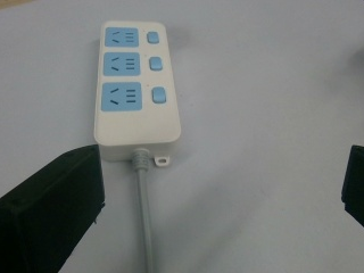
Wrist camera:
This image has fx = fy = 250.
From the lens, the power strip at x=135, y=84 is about 228 mm away.
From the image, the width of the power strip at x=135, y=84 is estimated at 69 mm.
